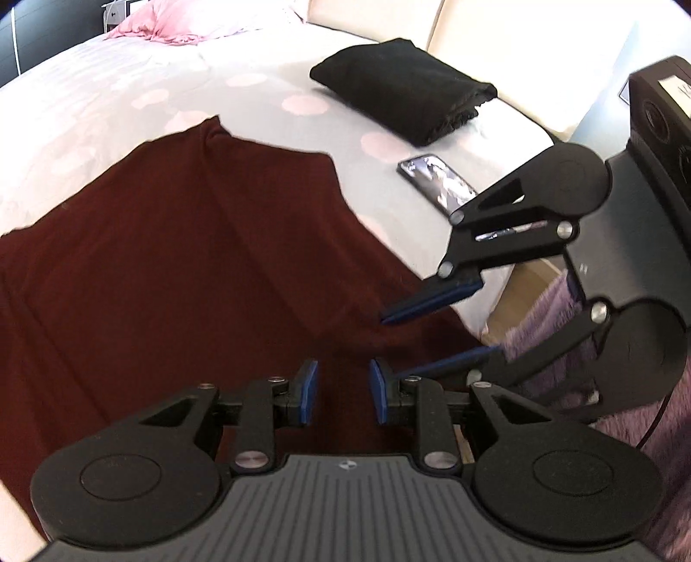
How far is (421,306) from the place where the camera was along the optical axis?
199 mm

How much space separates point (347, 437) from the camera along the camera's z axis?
0.609 ft

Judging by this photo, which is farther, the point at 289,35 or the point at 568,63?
the point at 289,35

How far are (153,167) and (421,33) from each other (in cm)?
82.3

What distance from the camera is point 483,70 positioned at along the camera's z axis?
656 millimetres

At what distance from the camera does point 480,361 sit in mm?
144

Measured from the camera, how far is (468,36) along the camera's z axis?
610 mm

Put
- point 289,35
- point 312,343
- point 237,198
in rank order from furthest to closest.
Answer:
point 289,35
point 237,198
point 312,343

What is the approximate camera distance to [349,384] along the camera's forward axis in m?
0.206

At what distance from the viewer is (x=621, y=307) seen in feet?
0.339

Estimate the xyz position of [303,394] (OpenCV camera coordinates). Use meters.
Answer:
(-0.014, 0.034, 0.099)

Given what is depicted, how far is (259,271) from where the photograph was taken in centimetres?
23.3

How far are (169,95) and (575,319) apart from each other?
58.3 centimetres

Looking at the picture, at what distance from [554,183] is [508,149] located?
0.436m

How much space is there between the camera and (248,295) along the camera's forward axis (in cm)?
22.2

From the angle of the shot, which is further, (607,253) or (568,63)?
(568,63)

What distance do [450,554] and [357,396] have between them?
0.565 ft

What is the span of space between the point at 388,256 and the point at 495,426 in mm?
205

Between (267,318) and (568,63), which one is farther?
(568,63)

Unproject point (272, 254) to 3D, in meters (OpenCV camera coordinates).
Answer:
(-0.057, -0.024, 0.241)

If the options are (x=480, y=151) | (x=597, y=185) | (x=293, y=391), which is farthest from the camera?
(x=480, y=151)

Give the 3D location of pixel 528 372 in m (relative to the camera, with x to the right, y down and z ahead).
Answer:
(0.082, 0.039, 0.126)

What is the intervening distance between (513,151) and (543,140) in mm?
216
